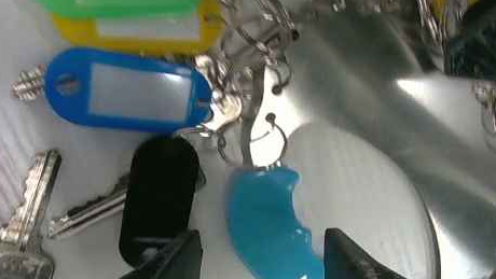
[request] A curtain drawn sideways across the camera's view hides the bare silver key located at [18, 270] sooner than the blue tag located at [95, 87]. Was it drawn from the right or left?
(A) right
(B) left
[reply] (B)
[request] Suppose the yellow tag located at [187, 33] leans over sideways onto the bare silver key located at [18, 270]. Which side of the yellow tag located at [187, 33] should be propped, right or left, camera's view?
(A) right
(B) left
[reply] (B)
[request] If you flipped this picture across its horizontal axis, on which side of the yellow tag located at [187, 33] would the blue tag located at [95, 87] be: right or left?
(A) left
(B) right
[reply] (A)
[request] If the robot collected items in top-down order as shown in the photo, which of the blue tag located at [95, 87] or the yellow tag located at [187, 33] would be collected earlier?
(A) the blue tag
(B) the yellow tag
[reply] (B)
